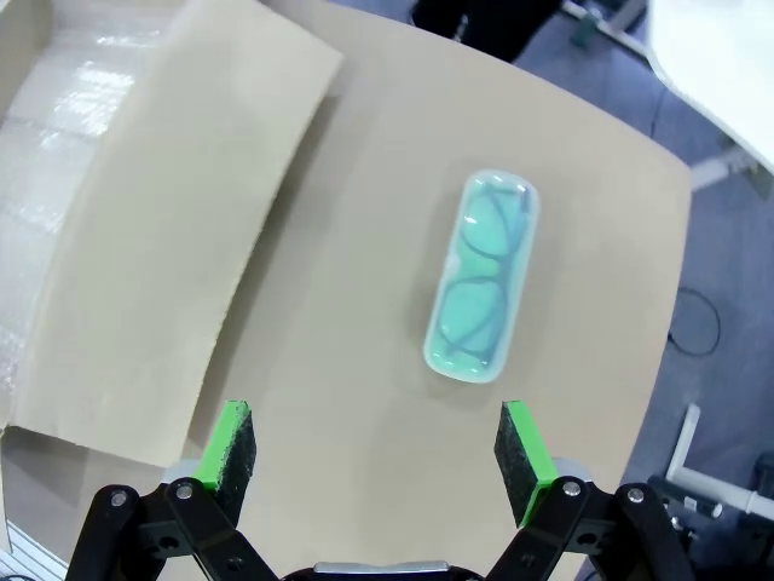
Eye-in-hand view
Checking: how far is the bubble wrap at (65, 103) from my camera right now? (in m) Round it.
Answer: 0.31 m.
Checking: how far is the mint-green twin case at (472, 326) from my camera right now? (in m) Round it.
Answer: 0.31 m.
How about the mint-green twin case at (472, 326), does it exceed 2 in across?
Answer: Yes.
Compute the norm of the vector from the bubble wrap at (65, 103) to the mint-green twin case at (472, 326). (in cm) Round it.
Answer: 43 cm.
